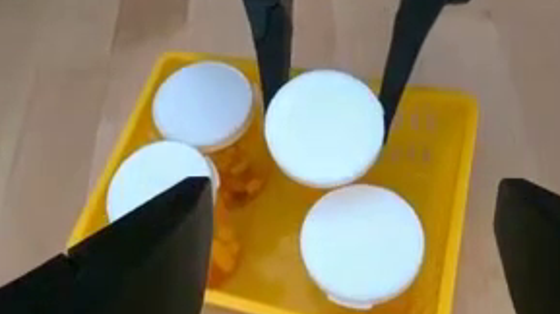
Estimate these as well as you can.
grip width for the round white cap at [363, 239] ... 4.4 cm.
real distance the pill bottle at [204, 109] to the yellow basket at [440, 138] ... 10.8 cm.
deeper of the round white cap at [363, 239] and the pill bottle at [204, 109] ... The pill bottle.
